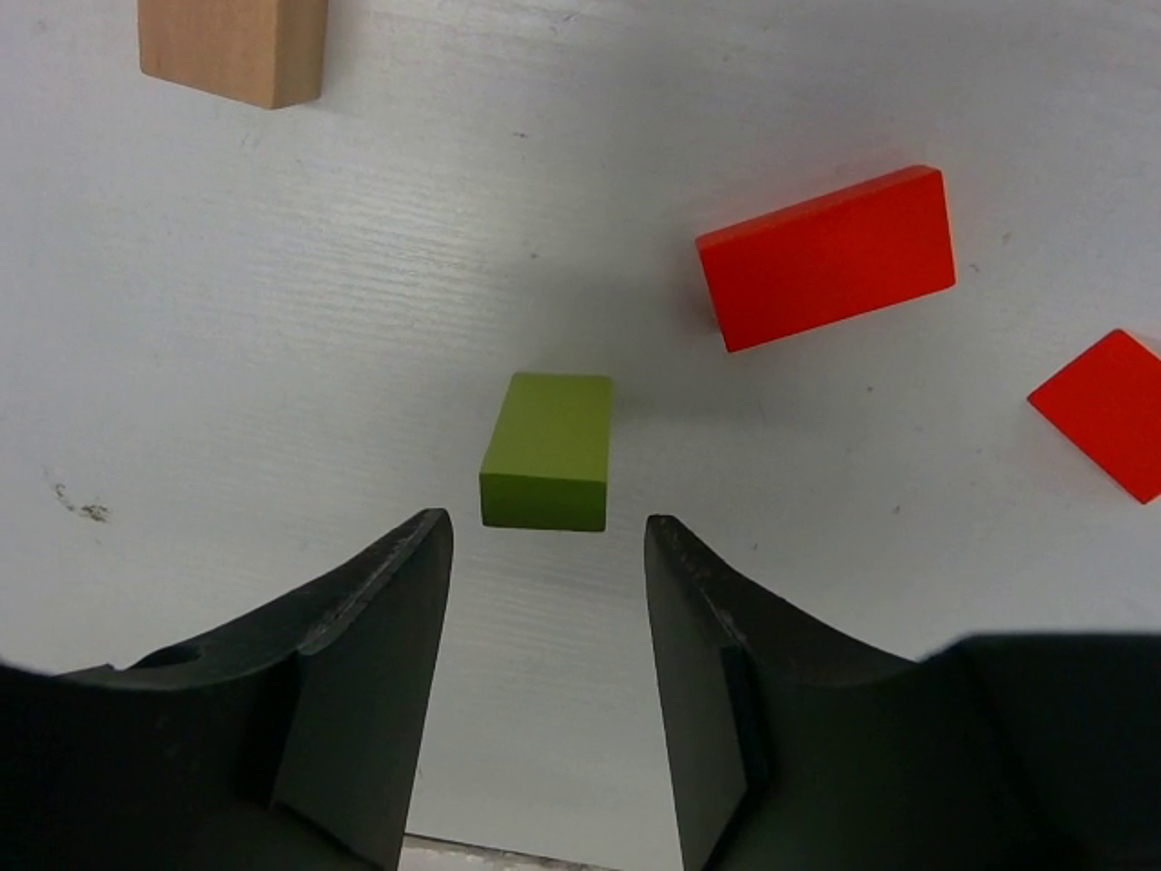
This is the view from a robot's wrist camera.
Suppose the image is cut down the middle and the two halves trade places. Would the tan block at (240, 49) then sit in the left-hand half?

No.

Trading the positions of the lime green block at (546, 461) and the tan block at (240, 49), which of them, the lime green block at (546, 461) or the tan block at (240, 49), moves to the left?

The lime green block.

Asked to hand over the right-hand one of the two as seen in the picture, which would you give, the red block at (860, 249) or the lime green block at (546, 461)?

The red block.

